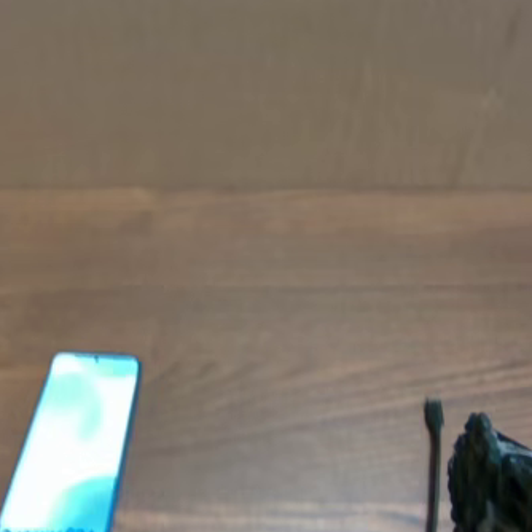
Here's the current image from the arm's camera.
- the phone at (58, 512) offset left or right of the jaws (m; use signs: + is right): -0.105
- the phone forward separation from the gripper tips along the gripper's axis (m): 0.166
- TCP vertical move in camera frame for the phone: down
